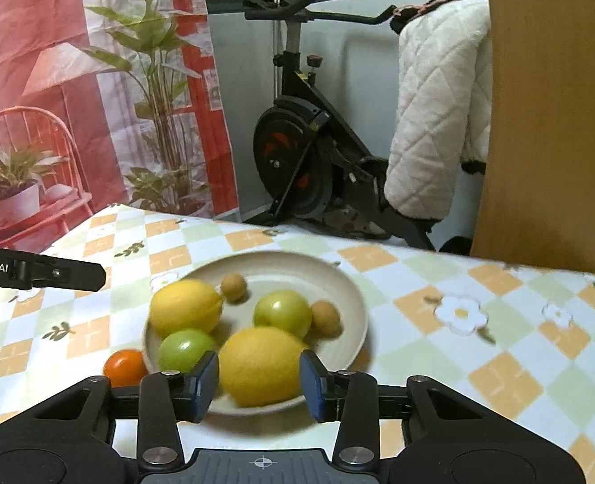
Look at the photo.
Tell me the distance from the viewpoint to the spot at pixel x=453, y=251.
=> Its depth is about 1080 millimetres.
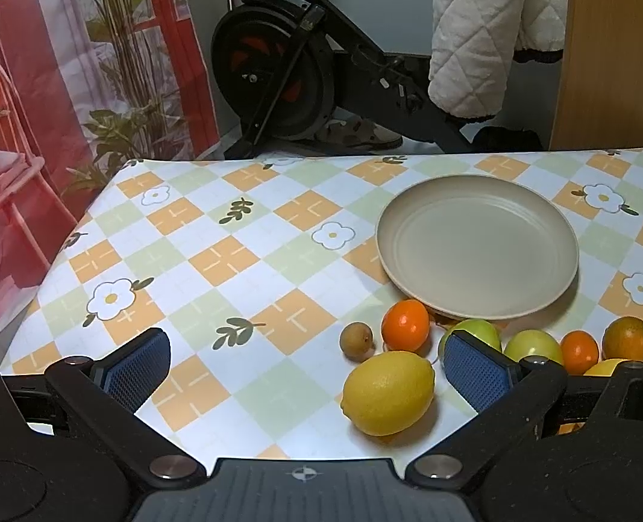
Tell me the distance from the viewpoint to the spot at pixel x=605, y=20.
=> Its depth is about 504 millimetres.
